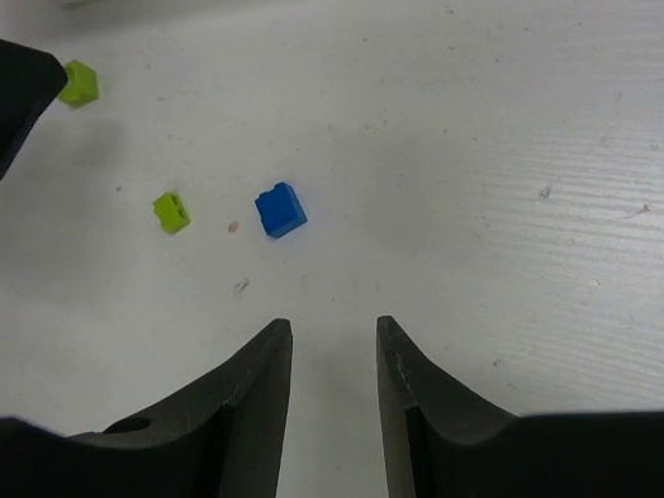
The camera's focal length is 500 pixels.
Q1. Suppose a detector swapped the horizontal pixel positions of the blue brick at pixel 281,214 and the green brick at pixel 79,91, with x growing rightward. Would the x-value it gives the blue brick at pixel 281,214 be too small or too large?
A1. Too small.

Q2. Turning the picture a quarter turn clockwise, is the blue brick at pixel 281,214 then below or above the yellow-green brick at pixel 169,209?
A2. Below.

Q3. Suppose someone nudged the yellow-green brick at pixel 169,209 closer to the gripper. In the camera's view, would it shift right or left?
A3. Right.

Q4. In a Cartesian frame with y pointing up over the image, would subtracting the y of the blue brick at pixel 281,214 from the y of the green brick at pixel 79,91 give a negative or positive number?
A4. Positive.

